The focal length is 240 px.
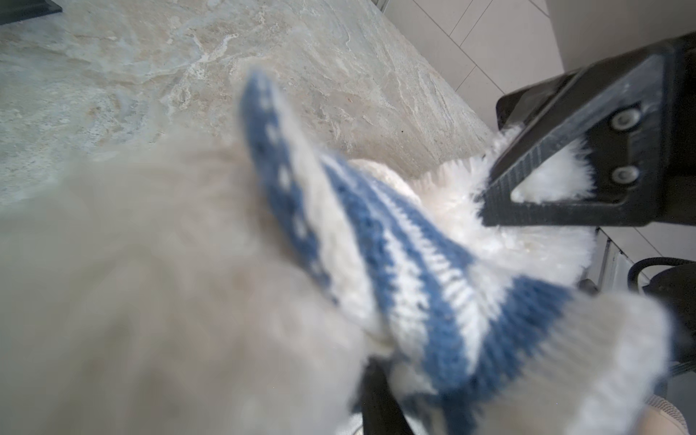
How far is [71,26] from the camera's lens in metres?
0.25

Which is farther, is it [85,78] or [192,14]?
[192,14]

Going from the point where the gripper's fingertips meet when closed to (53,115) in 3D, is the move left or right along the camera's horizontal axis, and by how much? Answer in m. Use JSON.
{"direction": "left", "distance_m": 0.232}

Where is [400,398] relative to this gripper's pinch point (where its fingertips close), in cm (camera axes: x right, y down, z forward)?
(2.0, -0.5, -2.3)

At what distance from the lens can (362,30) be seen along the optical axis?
0.52 meters

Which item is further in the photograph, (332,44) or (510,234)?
(332,44)

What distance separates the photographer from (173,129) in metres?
0.24

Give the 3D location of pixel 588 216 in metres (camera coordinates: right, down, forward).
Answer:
(0.110, -0.006, 0.106)

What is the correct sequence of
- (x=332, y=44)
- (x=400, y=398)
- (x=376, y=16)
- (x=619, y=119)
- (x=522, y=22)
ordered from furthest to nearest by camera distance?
(x=376, y=16) > (x=522, y=22) > (x=332, y=44) > (x=619, y=119) > (x=400, y=398)

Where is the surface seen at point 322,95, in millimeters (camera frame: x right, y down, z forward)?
(-20, -187, 357)

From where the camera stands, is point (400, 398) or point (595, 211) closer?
point (400, 398)

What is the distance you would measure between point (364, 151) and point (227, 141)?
17.4cm

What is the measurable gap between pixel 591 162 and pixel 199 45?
39.6cm

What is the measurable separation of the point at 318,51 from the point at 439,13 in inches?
15.57

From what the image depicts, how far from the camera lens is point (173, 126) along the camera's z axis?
0.783 ft

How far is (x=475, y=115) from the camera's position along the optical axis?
550 millimetres

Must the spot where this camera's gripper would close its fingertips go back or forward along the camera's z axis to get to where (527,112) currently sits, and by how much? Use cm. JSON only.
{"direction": "forward", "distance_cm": 2.3}

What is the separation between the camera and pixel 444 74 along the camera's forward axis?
621 mm

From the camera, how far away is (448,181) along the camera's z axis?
0.10 m

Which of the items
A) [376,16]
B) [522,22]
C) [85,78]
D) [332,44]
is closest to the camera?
[85,78]

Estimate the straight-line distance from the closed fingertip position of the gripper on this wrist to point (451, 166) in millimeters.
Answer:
93

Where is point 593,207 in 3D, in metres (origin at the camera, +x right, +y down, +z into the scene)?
(0.110, -0.010, 0.104)

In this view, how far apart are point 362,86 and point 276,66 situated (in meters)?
0.15

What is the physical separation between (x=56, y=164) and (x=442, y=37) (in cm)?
74.9

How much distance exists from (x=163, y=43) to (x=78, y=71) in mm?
95

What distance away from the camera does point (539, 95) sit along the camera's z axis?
12.0 cm

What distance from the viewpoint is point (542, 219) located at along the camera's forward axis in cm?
10.6
